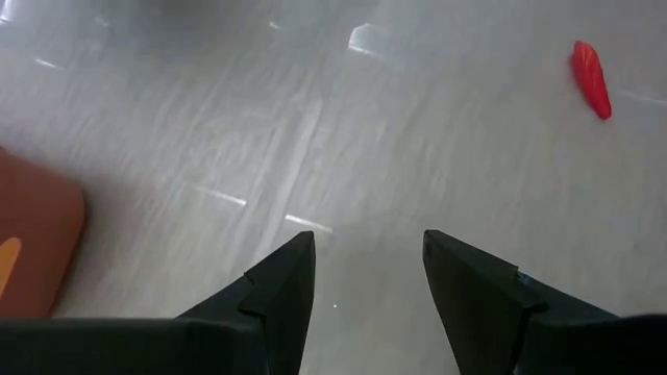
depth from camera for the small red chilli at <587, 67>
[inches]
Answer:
~9.3 in.
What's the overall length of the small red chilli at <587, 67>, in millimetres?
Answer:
~56 mm.
